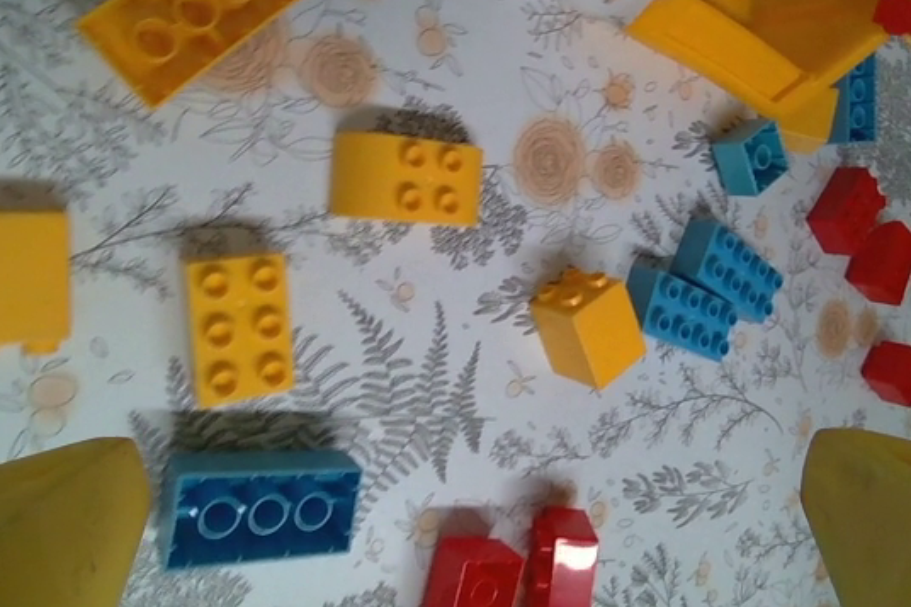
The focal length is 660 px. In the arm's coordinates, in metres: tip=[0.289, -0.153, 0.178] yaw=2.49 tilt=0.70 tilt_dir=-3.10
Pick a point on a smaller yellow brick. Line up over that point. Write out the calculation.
Smaller yellow brick: at (238, 296)
Going straight down, the gripper lands at: (232, 318)
Error right in the picture ≈ 0.002 m
Error up in the picture ≈ 0.007 m
Picture right, in the arm's axes = (cos(yaw), sin(yaw)) = (cos(2.49), sin(2.49)) = (-0.795, 0.606)
Picture up, in the arm's axes = (-sin(yaw), cos(yaw)) = (-0.606, -0.795)
Move = error right · picture right + error up · picture up = 0.002 · (-0.795, 0.606) + 0.007 · (-0.606, -0.795) = (-0.006, -0.004) m
New position = tip + move = (0.289, -0.153) + (-0.006, -0.004) = (0.283, -0.157) m
Distance to move = √((-0.006)² + (-0.004)²) = 0.007 m
Already lined up (within 0.02 m)? 0.007 < 0.02, so yes
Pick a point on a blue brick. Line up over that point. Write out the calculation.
Blue brick: at (235, 507)
Going straight down, the gripper lands at: (232, 318)
Error right in the picture ≈ -0.001 m
Error up in the picture ≈ -0.063 m
Picture right, in the arm's axes = (cos(yaw), sin(yaw)) = (cos(2.49), sin(2.49)) = (-0.795, 0.606)
Picture up, in the arm's axes = (-sin(yaw), cos(yaw)) = (-0.606, -0.795)
Move = error right · picture right + error up · picture up = -0.001 · (-0.795, 0.606) + (-0.063) · (-0.606, -0.795) = (0.039, 0.049) m
New position = tip + move = (0.289, -0.153) + (0.039, 0.049) = (0.328, -0.104) m
Distance to move = √(0.039² + 0.049²) = 0.063 m
Already lined up (within 0.02 m)? 0.063 ≥ 0.02, so no
